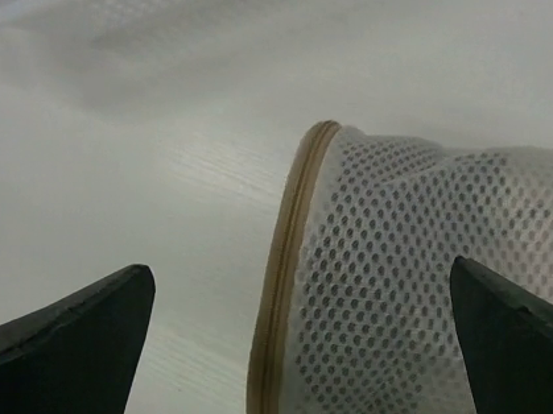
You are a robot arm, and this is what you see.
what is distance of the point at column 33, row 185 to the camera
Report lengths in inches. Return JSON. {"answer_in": 16.1}
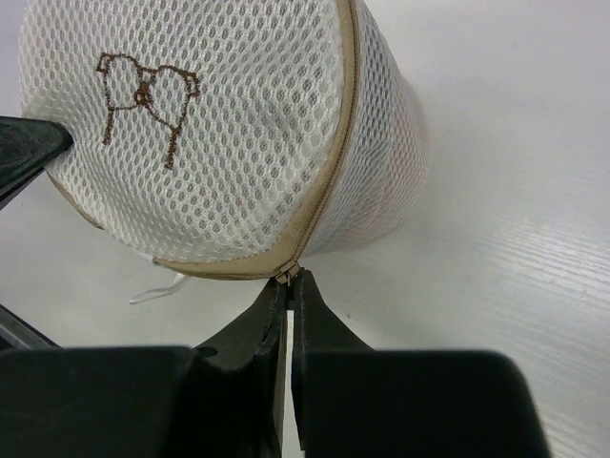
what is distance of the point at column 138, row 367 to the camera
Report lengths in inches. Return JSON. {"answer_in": 1.3}
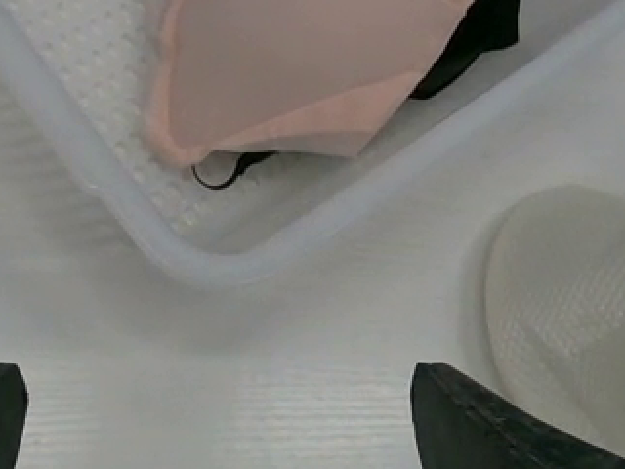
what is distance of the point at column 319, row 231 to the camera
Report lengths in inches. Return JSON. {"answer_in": 11.5}
